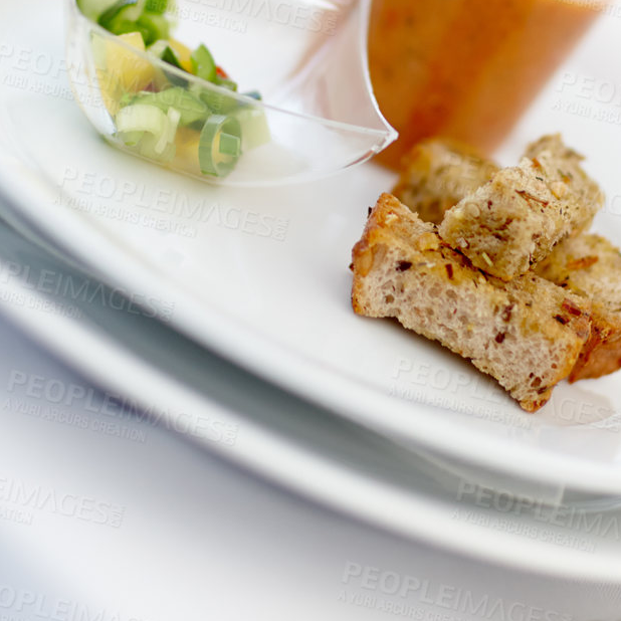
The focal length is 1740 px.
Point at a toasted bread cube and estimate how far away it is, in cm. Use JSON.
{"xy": [466, 304], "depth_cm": 33.7}
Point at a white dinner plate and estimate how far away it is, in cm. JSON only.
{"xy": [298, 236], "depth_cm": 36.4}
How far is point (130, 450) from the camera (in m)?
0.306
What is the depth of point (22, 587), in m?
0.277
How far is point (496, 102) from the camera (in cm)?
45.2
